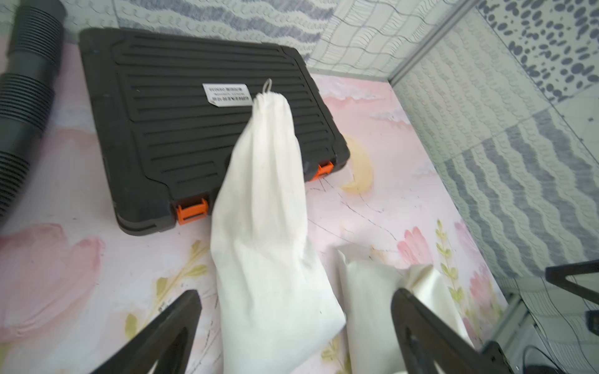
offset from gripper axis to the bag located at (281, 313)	0.6 in to the left / 5.3 in down
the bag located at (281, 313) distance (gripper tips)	6.2 in
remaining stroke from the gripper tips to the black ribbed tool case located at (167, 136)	7.8 in
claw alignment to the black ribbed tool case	6.4 in to the left / 0.6 in up
